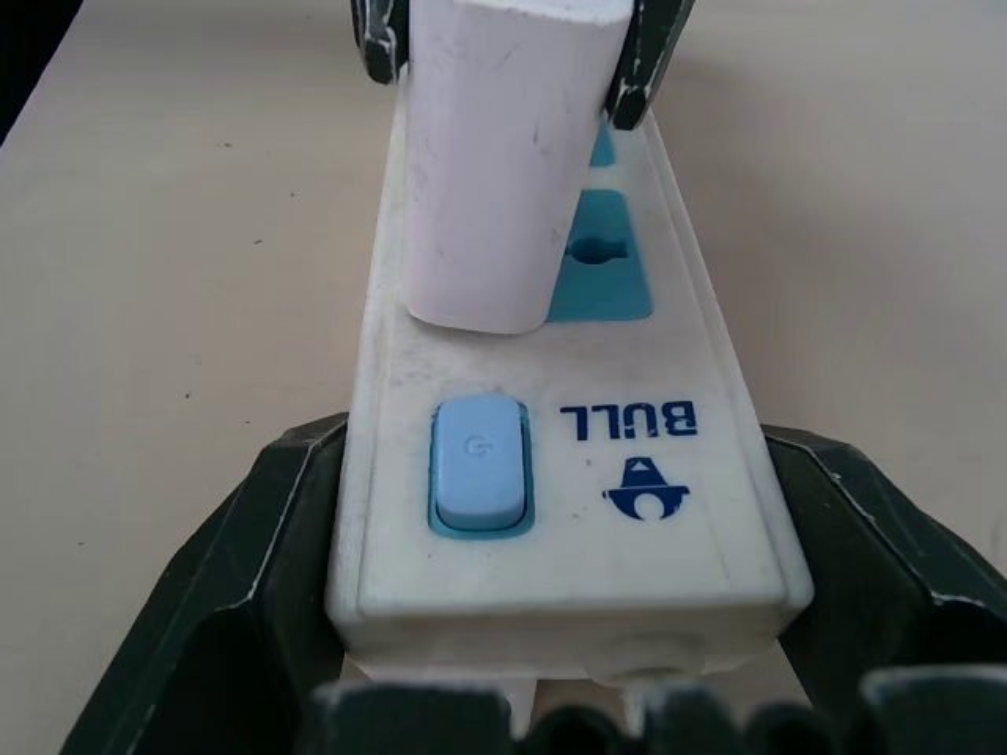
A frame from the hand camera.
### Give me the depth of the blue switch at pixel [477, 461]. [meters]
0.077

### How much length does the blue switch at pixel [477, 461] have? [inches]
0.7

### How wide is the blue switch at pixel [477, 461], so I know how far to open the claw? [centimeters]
1.2

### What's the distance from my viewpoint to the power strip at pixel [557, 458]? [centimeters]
8.1

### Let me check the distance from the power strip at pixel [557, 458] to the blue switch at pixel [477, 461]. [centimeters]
1.1

